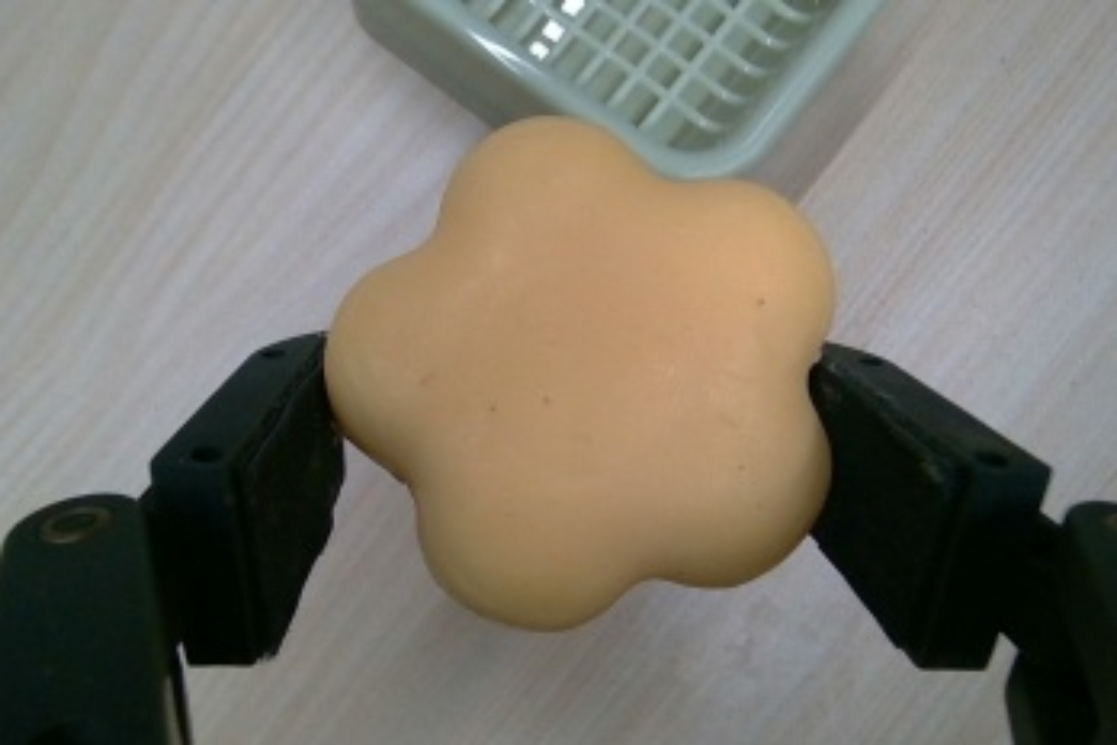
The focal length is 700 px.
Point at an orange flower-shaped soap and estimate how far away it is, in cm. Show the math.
Pixel: (569, 354)
Edge pixels: (570, 625), (587, 125)
Size in pixels = sqrt((587 - 570)^2 + (625 - 125)^2) = 500 px
True size: about 6.1 cm
Depth = focal length * true size / size in pixels = 700 * 6.1 / 500 = 8.5 cm
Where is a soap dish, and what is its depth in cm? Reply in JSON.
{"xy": [694, 72], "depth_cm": 17.1}
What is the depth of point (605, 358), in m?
0.081
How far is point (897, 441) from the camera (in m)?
0.076
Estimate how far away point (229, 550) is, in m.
0.070
